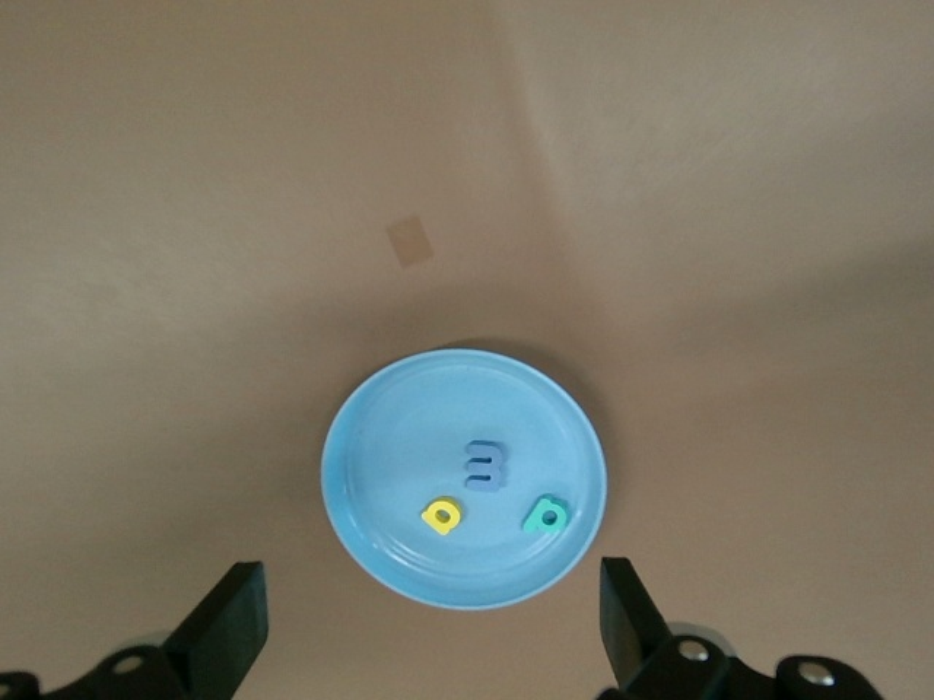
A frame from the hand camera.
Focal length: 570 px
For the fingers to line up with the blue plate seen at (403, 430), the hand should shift 4 cm to the left.
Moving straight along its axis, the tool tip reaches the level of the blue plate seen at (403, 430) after 24 cm.
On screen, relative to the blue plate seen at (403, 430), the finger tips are lower.
